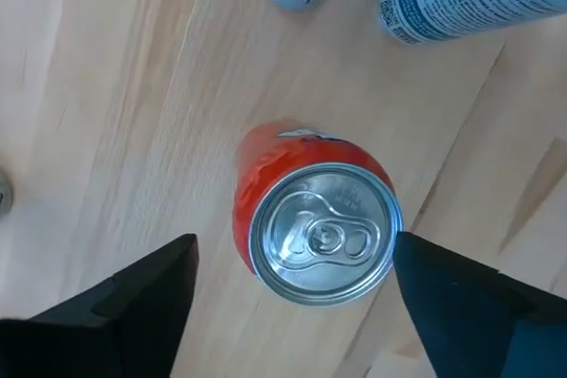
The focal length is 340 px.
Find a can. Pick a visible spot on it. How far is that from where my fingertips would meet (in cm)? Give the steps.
Where the fingertips would meet: at (296, 251), depth: about 11.0 cm
Can: at (317, 215), depth: about 11.3 cm
Forward = object depth - fingertip depth = 11.3 - 11.0 = 0.3 cm
Right of the fingertips: about 0.7 cm
Down from the fingertips: about -1.1 cm
Distance = sqrt(forward^2 + right^2 + down^2) = sqrt(0.3^2 + 0.7^2 + (-1.1)^2) = 1.3 cm
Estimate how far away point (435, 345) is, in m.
0.085
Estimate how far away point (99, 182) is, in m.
0.269
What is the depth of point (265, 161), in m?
0.120
